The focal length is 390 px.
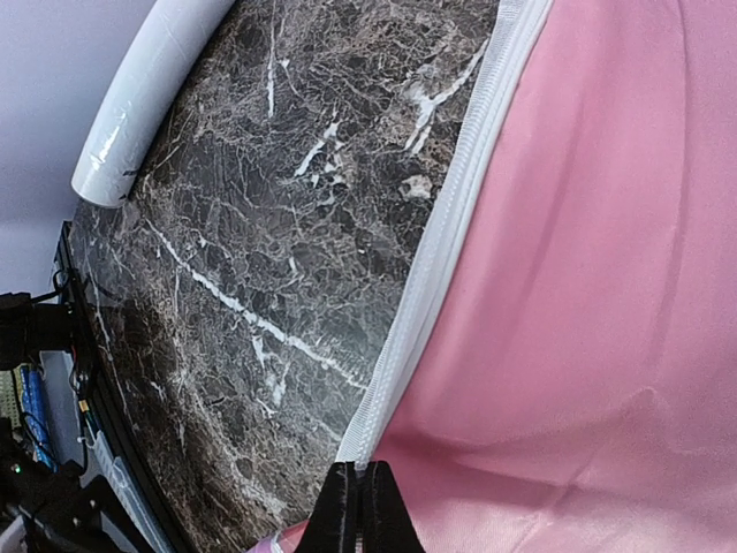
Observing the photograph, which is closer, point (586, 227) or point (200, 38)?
point (586, 227)

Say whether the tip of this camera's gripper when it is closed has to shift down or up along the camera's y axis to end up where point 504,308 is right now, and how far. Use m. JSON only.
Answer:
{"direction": "up", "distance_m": 0.040}

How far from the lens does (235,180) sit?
25.5cm

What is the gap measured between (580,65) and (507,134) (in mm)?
46

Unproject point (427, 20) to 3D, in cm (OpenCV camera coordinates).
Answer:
(3.8, -13.9, 18.0)

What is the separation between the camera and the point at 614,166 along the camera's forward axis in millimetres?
123

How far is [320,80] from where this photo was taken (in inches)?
8.65

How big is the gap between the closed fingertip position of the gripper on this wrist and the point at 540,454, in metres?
0.08

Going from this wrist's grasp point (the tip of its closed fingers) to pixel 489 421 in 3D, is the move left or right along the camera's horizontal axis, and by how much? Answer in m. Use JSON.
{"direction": "right", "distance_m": 0.051}

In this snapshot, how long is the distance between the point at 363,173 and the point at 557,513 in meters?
0.18

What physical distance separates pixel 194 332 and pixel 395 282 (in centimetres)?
16.8

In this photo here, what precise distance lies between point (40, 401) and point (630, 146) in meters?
0.89

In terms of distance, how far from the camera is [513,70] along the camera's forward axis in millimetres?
145

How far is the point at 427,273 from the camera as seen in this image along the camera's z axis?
0.16 metres

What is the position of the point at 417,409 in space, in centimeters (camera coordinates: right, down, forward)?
(2.5, 5.6, 15.9)

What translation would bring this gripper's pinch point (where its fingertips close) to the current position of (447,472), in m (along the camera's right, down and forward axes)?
(0.037, 0.030, 0.055)

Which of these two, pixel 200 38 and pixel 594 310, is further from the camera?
pixel 200 38

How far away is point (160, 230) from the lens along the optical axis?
0.31 meters

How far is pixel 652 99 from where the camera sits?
11.3 cm

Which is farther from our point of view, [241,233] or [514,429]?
[241,233]

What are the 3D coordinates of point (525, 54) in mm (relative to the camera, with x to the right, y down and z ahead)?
(73, -96, 142)

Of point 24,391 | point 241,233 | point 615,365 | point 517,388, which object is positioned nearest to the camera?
point 615,365

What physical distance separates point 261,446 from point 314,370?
6.8 cm

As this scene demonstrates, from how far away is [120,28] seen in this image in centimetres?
40.8

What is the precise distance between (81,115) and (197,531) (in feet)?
1.82

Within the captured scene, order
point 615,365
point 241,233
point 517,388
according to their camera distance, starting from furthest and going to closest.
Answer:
point 241,233, point 517,388, point 615,365

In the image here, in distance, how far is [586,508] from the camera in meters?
0.12
